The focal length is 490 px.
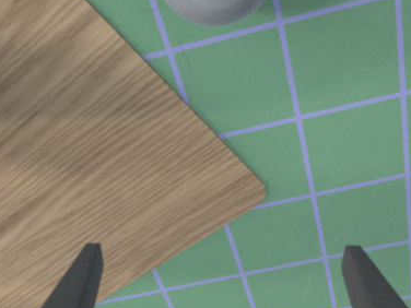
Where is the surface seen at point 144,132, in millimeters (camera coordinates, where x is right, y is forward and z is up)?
(-32, 255, 11)

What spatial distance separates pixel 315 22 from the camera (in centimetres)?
22.5

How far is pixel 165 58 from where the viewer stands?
23.3 cm

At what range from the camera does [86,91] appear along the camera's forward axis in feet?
0.79

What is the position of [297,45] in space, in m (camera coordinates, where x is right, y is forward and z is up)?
(0.044, 0.231, 0.052)

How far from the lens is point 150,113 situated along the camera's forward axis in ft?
0.82

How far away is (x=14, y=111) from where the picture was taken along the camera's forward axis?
0.807ft

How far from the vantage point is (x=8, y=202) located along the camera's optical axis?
0.918 ft

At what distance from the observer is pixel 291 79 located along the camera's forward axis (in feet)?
0.79

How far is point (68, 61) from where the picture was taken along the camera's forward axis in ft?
0.76

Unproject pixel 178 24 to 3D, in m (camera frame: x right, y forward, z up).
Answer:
(-0.012, 0.224, 0.060)

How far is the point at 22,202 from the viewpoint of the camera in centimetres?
28.0
